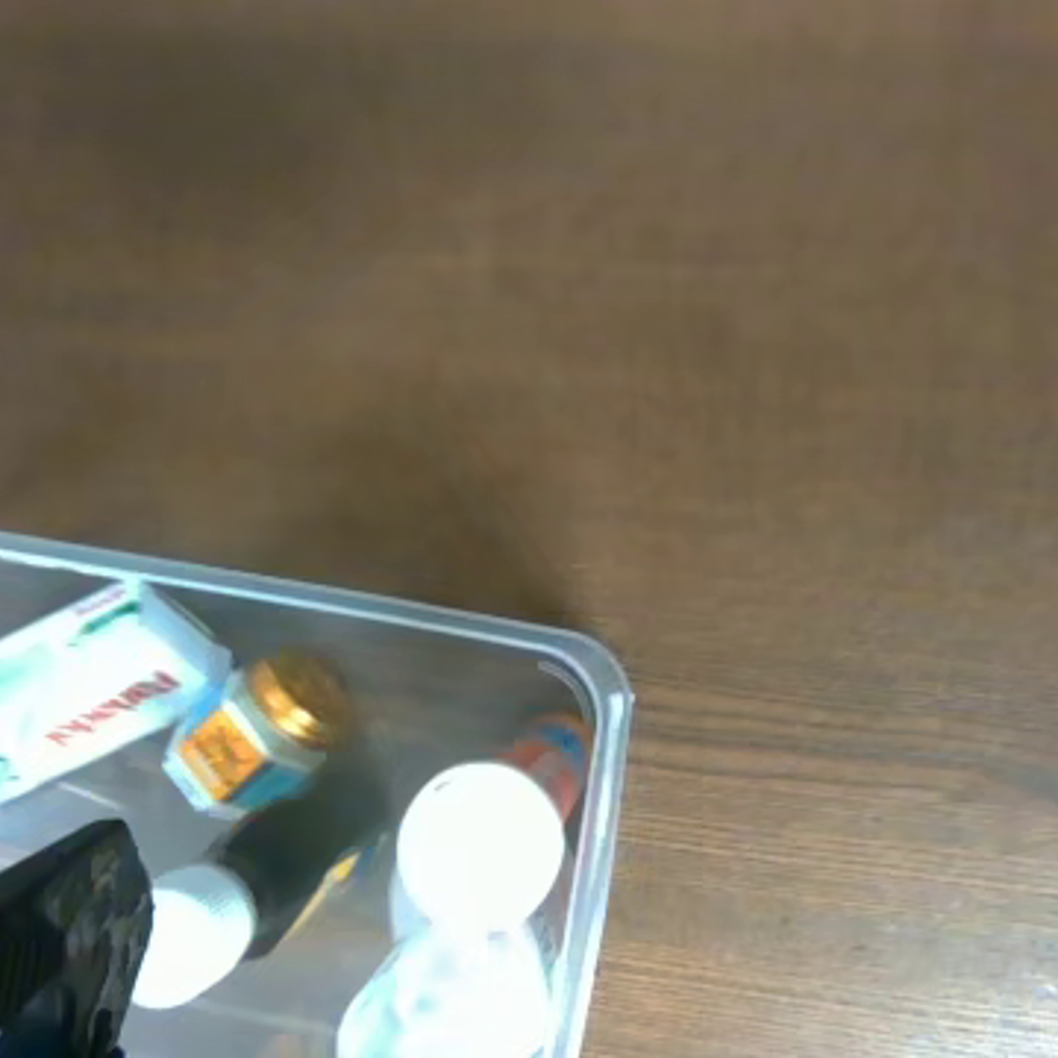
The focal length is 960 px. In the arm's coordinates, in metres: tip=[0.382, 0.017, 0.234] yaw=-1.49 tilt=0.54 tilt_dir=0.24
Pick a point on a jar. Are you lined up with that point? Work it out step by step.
Jar: at (257, 730)
Going straight down, the gripper lands at: (669, 694)
Gap right in the image ≈ -0.132 m
Gap up in the image ≈ -0.010 m
Image right, in the arm's axes = (cos(yaw), sin(yaw)) = (cos(-1.49), sin(-1.49)) = (0.081, -0.997)
Image up, in the arm's axes = (-sin(yaw), cos(yaw)) = (0.997, 0.081)
Move = gap right × image right + gap up × image up = -0.132 × (0.081, -0.997) + (-0.010) × (0.997, 0.081) = (-0.021, 0.131) m
Goal = tip + move = (0.382, 0.017) + (-0.021, 0.131) = (0.361, 0.148) m
Distance to move = √((-0.021)² + 0.131²) = 0.133 m
Lined up (within 0.02 m)? 0.133 ≥ 0.02, so no
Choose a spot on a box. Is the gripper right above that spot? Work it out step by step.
Box: at (39, 700)
Going straight down, the gripper lands at: (669, 694)
Gap right in the image ≈ -0.206 m
Gap up in the image ≈ -0.001 m
Image right, in the arm's axes = (cos(yaw), sin(yaw)) = (cos(-1.49), sin(-1.49)) = (0.081, -0.997)
Image up, in the arm's axes = (-sin(yaw), cos(yaw)) = (0.997, 0.081)
Move = gap right × image right + gap up × image up = -0.206 × (0.081, -0.997) + (-0.001) × (0.997, 0.081) = (-0.018, 0.205) m
Goal = tip + move = (0.382, 0.017) + (-0.018, 0.205) = (0.364, 0.222) m
Distance to move = √((-0.018)² + 0.205²) = 0.206 m
Lined up (within 0.02 m)? 0.206 ≥ 0.02, so no
